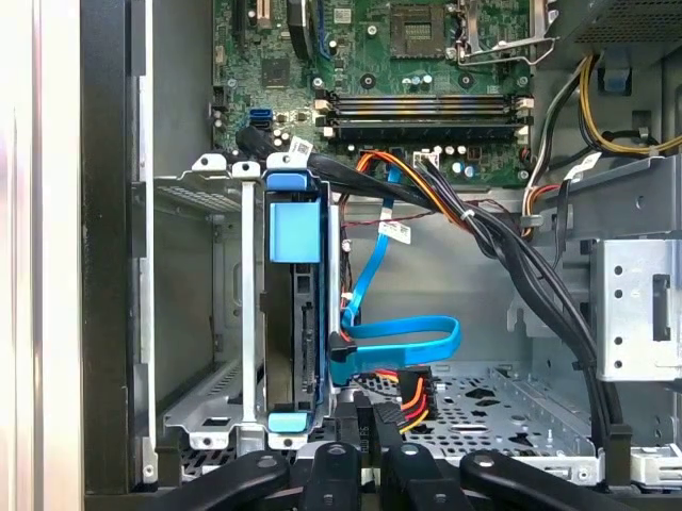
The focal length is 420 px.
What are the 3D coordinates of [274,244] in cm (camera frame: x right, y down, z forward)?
(-2.8, -0.8, 18.4)

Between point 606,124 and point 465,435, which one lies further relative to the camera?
point 606,124

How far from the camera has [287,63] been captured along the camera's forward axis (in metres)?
0.326

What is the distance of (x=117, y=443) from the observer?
172 mm

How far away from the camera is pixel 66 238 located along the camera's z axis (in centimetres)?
34.9

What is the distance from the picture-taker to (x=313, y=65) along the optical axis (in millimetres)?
326

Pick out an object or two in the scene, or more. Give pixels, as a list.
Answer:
- cables [417, 395]

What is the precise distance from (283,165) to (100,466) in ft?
0.483

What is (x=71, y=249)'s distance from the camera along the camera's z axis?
1.144 ft

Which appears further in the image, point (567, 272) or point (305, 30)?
point (567, 272)

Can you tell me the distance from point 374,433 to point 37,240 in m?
0.347

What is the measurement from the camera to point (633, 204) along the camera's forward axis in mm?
209

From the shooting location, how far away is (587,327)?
0.213 m

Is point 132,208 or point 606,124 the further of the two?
point 606,124

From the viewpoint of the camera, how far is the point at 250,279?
18.9cm

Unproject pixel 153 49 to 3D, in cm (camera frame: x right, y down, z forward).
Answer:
(-7.9, -9.1, 17.8)

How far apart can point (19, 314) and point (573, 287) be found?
1.487ft

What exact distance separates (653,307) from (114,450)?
0.769ft
